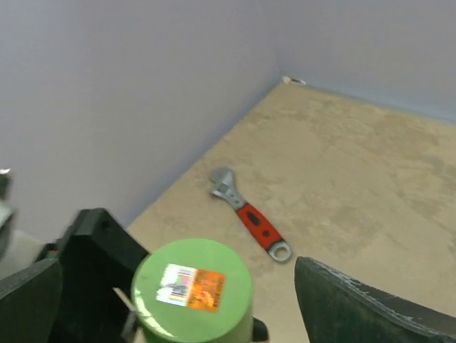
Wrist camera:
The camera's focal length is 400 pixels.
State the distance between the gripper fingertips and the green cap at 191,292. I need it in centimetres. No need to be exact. 2 centimetres from the fingertips.
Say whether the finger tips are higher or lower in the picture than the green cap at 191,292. The finger tips are higher in the picture.
